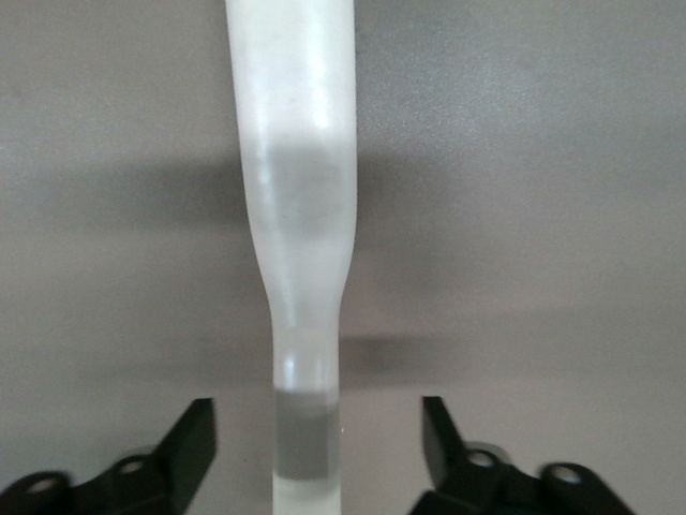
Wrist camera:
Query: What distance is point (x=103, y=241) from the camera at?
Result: Roughly 19.3 cm from the viewpoint.
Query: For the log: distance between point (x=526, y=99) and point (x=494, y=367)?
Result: That's roughly 12.4 cm.
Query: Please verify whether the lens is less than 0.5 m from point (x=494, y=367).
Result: Yes
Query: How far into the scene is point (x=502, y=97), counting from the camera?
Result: Point (x=502, y=97) sits about 17.0 cm away.
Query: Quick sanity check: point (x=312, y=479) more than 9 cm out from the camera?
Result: Yes
